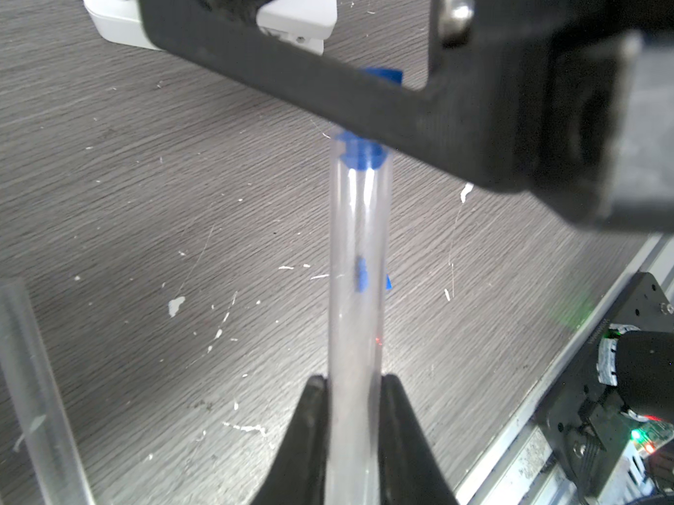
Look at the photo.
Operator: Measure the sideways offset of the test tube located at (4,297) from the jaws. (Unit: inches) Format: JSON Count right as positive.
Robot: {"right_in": -6.5}
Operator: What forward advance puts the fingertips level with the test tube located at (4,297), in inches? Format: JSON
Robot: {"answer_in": 2.4}
